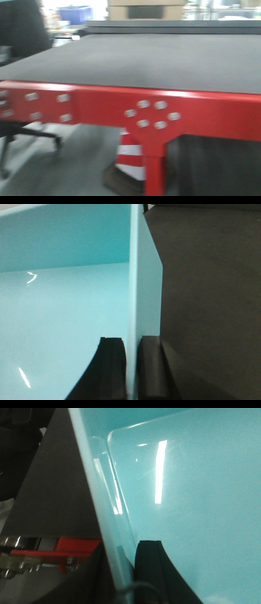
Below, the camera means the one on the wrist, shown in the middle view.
nearer to lens (the blue bin at x=61, y=326 / the conveyor start at x=212, y=306): The blue bin.
nearer to lens (the point at x=103, y=294 / the point at x=243, y=232): The point at x=103, y=294.
nearer to lens (the point at x=148, y=284 / the point at x=183, y=308): The point at x=148, y=284.
the point at x=126, y=250 camera distance: 21.3 cm.
the point at x=123, y=334 distance to camera: 20.8 cm.
the point at x=126, y=250 to the blue bin at x=61, y=326 dist: 11.1 cm.
